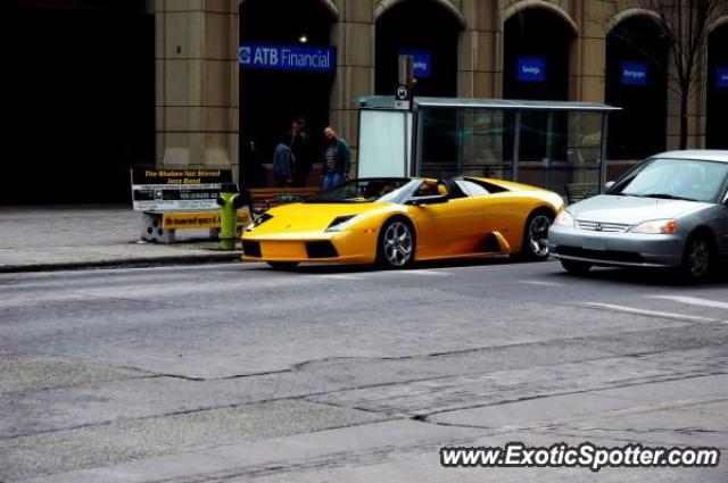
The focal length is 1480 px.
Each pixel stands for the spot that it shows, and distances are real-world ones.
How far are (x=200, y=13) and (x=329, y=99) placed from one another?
4.27m

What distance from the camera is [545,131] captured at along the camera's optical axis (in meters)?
26.9

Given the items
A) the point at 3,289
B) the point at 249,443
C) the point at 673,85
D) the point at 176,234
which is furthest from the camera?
the point at 673,85

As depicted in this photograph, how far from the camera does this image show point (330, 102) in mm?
34094

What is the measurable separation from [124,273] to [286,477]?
11.5 meters

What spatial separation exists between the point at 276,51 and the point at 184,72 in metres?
2.55

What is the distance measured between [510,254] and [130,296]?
6734mm

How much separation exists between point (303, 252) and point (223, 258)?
11.2 ft

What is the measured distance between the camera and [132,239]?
23469 millimetres

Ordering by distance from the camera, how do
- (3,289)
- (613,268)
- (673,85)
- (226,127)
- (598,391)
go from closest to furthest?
(598,391)
(3,289)
(613,268)
(226,127)
(673,85)

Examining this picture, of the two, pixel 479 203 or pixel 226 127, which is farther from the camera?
pixel 226 127

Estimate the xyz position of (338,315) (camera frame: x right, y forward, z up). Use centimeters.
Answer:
(-24, 1359, -68)

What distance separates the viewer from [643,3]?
132 feet

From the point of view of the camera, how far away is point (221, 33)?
3162 cm

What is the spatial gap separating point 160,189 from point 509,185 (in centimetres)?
557

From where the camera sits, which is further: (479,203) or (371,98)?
(371,98)

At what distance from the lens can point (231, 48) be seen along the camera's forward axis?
31750 millimetres

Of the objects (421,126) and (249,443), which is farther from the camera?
(421,126)

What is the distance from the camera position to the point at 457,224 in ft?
63.5

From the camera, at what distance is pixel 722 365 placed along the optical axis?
11.2 m

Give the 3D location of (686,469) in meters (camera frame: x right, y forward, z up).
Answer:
(1.60, 7.31, -1.13)

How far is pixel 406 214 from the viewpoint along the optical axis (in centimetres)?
1867

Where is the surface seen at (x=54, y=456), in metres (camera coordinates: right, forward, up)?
(-1.61, 7.66, -1.12)
